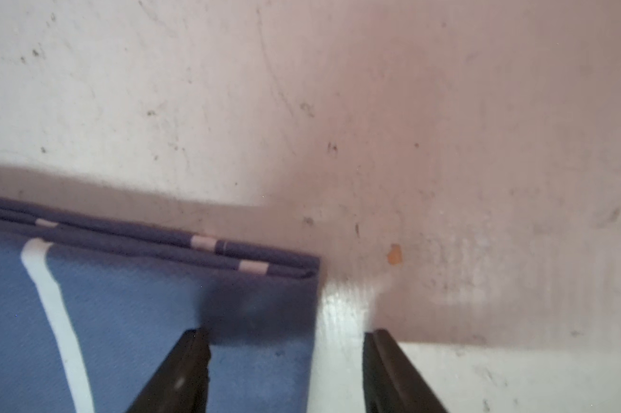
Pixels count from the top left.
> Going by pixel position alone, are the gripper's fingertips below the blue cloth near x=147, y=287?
Yes.
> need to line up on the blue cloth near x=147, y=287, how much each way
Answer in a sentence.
The sideways and vertical offset from the gripper's axis to the blue cloth is 45 millimeters to the left and 15 millimeters up.
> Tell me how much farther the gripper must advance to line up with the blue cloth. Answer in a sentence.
The approach depth from the fingertips to the blue cloth is about 8 millimeters.
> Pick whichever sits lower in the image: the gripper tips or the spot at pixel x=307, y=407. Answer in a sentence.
In the image, the spot at pixel x=307, y=407 appears lower than the gripper tips.
